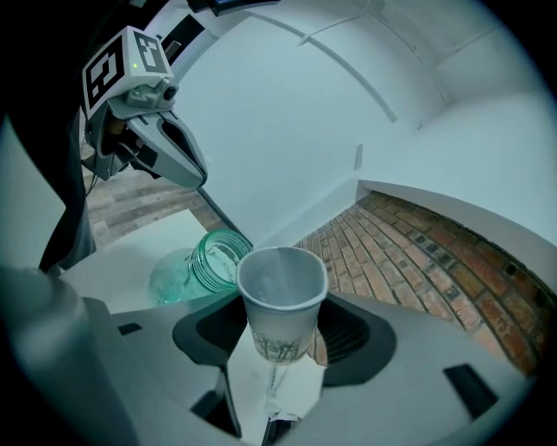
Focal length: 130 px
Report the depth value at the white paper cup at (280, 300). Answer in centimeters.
10.6

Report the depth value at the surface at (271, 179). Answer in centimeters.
125.4

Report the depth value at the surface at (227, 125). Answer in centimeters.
112.3

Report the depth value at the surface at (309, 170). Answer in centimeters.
115.5

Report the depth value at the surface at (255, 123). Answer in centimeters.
108.0

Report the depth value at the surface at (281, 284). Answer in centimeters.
10.8

